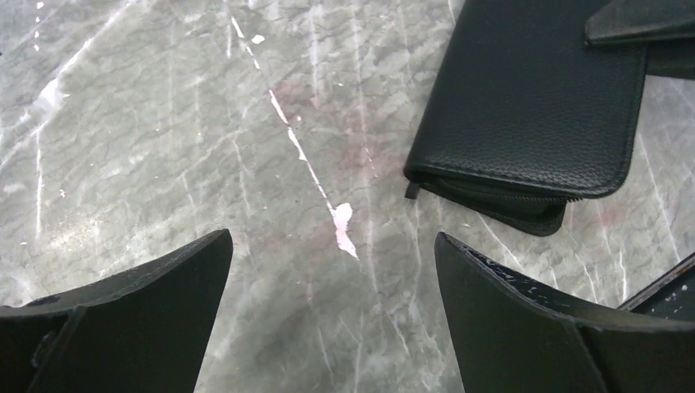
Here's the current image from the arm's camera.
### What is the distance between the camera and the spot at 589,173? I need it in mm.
Approximately 154 mm.

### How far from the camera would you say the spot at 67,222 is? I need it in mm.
Approximately 182 mm.

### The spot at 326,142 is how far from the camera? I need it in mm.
Approximately 216 mm.

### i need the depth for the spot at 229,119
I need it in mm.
Approximately 210 mm.

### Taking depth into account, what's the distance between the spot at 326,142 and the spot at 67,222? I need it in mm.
Approximately 145 mm.

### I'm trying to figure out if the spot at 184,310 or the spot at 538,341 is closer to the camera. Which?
The spot at 538,341.

